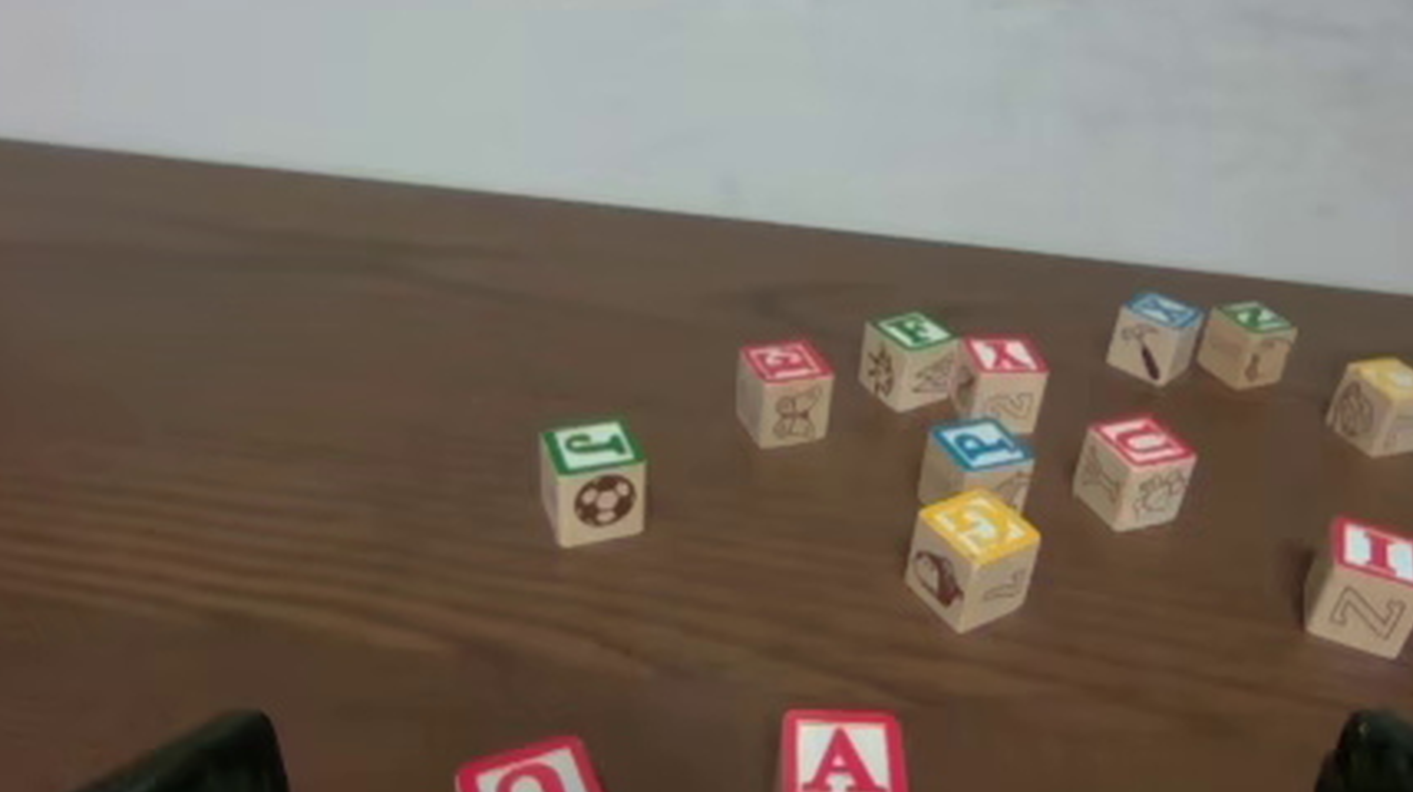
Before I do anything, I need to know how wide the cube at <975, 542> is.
~4.7 centimeters
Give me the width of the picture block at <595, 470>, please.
~3.4 centimeters
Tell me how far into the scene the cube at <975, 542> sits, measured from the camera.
~34.3 centimeters
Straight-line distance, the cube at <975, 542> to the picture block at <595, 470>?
~12.6 centimeters
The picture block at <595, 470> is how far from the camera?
~35.6 centimeters
